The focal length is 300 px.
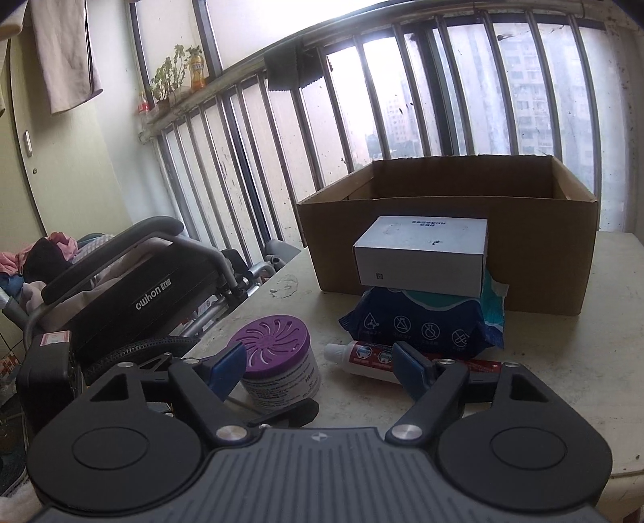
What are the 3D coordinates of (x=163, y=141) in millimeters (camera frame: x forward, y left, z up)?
(1293, 815, 675)

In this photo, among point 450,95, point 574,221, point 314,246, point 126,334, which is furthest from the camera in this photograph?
point 450,95

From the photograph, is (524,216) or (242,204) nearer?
(524,216)

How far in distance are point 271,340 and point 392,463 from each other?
178mm

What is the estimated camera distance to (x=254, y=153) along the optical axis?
102.6 centimetres

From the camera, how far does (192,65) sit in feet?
3.204

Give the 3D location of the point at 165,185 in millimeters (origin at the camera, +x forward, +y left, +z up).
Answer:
(1452, 860, 482)

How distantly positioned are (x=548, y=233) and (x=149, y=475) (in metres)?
0.264

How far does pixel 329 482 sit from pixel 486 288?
0.216 metres

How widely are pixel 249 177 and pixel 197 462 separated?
3.801 ft

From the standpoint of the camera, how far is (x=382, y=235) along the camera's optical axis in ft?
0.728

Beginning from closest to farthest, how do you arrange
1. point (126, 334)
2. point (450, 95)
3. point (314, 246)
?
point (314, 246), point (126, 334), point (450, 95)

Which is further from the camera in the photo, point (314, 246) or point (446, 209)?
point (314, 246)

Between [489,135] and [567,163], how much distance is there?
241 millimetres

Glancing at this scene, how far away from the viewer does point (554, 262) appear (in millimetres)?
193

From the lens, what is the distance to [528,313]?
228mm

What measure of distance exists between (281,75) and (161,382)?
95.0 centimetres

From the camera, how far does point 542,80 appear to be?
0.487 m

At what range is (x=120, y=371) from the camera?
0.242 feet

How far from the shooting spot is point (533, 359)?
185 millimetres

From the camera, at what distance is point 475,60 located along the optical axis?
0.565 meters

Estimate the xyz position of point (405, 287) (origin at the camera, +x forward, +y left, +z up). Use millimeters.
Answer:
(212, -61, -10)

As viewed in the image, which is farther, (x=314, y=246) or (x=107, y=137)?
(x=107, y=137)
